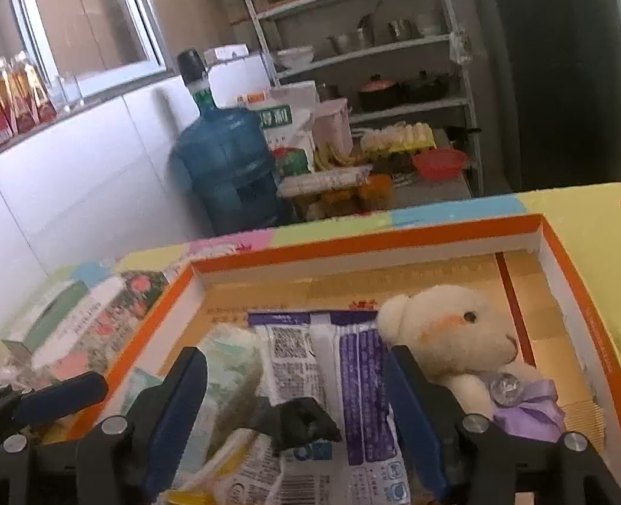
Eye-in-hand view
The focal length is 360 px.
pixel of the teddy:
(461, 329)
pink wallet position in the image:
No pink wallet in this image.
